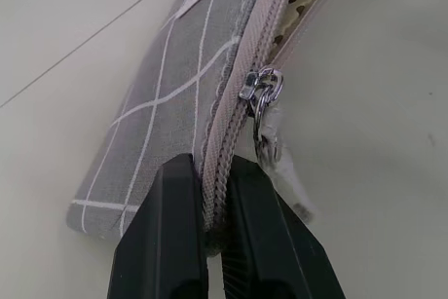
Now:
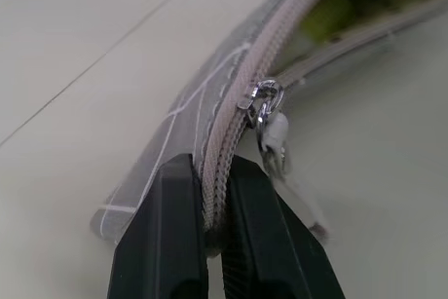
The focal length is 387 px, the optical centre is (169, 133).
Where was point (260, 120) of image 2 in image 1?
moved
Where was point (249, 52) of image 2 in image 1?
moved
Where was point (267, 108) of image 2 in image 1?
moved
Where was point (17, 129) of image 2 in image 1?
[117, 16]
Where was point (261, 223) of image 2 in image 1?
on the gripper
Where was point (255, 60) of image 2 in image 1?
moved
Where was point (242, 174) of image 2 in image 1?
on the gripper
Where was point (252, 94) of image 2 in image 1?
moved
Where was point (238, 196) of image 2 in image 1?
on the gripper
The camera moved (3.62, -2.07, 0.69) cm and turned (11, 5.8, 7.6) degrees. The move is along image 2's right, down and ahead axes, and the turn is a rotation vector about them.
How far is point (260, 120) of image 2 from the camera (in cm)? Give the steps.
In image 1: it moved, so can't triangulate
Depth ≈ 8.2 cm
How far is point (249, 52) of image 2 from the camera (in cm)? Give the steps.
In image 1: it moved, so can't triangulate
Depth ≈ 8.4 cm
